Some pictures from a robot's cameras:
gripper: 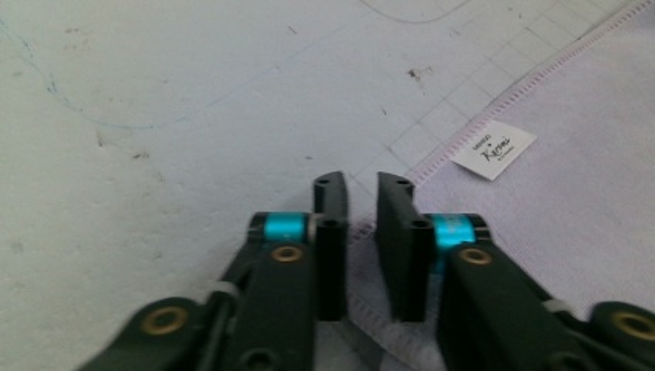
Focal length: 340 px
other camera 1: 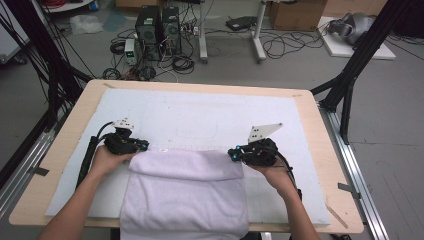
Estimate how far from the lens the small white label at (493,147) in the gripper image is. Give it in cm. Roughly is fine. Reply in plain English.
It's roughly 14 centimetres from the lens.

